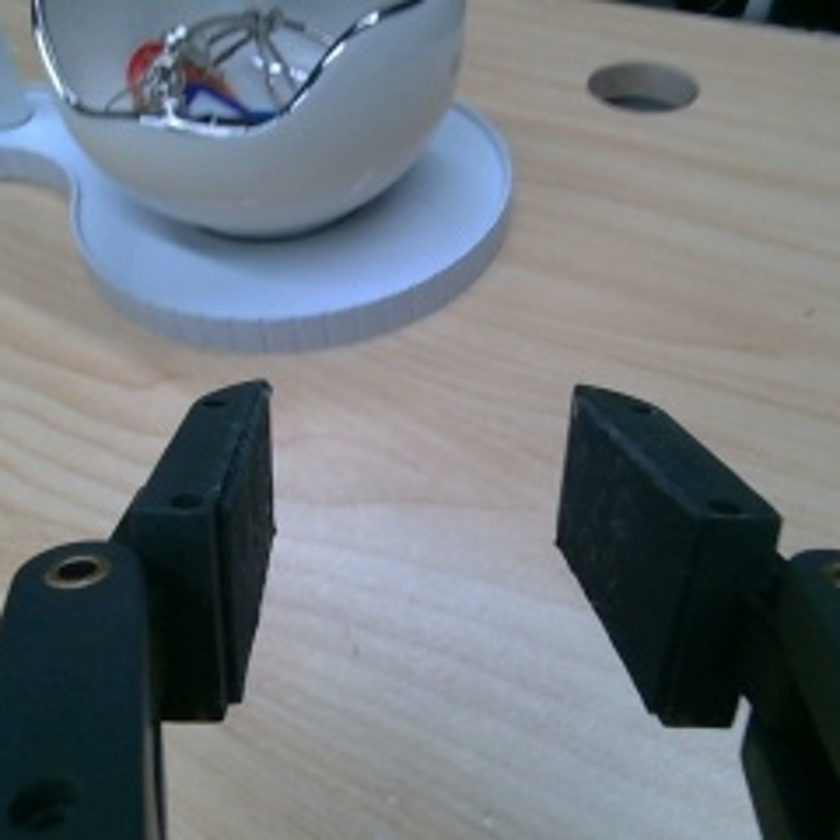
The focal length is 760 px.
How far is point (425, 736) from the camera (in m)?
0.171
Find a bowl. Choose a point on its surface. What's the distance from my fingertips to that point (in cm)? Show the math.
Where the fingertips would meet: at (415, 464), depth ≈ 11.2 cm
Bowl: at (239, 145), depth ≈ 21.1 cm
Ahead = object depth - fingertip depth = 21.1 - 11.2 = 9.9 cm
Right of the fingertips ≈ -4.1 cm
Down from the fingertips ≈ -8.3 cm
Straight-line distance = sqrt(ahead^2 + right^2 + down^2) = sqrt(9.9^2 + (-4.1)^2 + (-8.3)^2) = 13.6 cm
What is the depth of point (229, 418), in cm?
9.6
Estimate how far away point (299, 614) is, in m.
0.192
